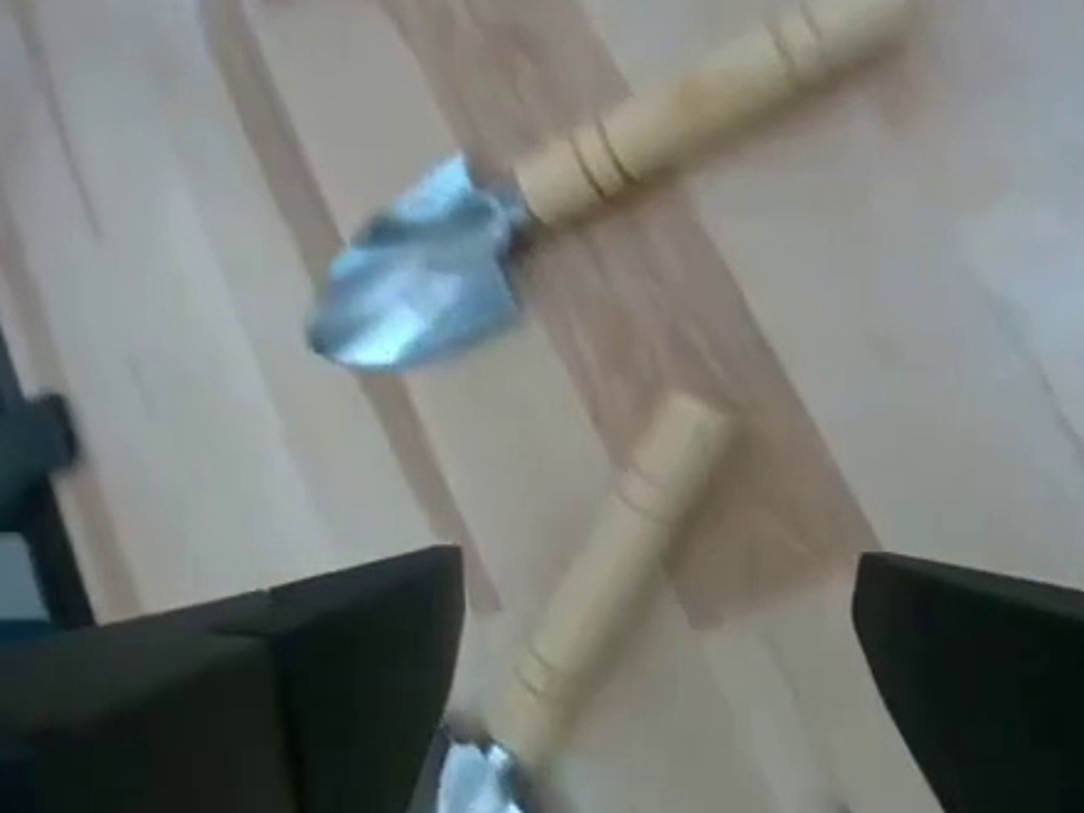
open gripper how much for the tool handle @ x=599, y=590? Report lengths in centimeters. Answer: approximately 1.8 centimeters
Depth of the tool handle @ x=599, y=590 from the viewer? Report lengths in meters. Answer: approximately 0.185 meters
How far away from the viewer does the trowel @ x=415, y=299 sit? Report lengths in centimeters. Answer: approximately 20.3 centimeters
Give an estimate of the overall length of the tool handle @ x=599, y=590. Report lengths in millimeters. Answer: approximately 95 millimeters
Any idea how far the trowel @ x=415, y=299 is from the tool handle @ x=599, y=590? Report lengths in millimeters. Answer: approximately 87 millimeters
